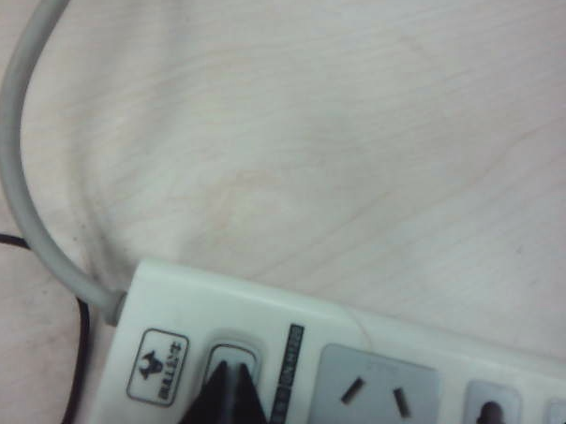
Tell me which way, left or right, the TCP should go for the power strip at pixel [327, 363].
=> That's right.
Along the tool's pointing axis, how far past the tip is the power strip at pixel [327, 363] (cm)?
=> The power strip at pixel [327, 363] is 1 centimetre ahead.
